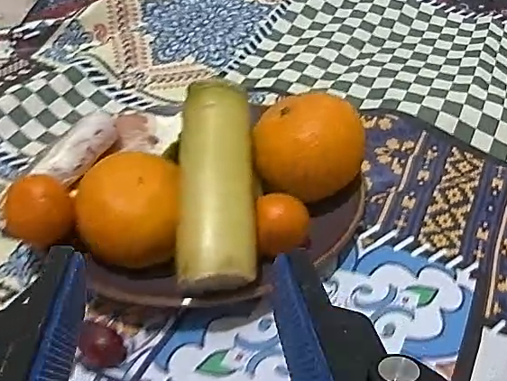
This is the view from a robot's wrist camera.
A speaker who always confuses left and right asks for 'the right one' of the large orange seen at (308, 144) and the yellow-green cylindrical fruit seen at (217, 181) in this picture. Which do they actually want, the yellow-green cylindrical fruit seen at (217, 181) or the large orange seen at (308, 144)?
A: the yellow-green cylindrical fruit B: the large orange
A

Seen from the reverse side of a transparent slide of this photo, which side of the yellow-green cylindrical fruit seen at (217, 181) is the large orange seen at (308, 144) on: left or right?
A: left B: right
A

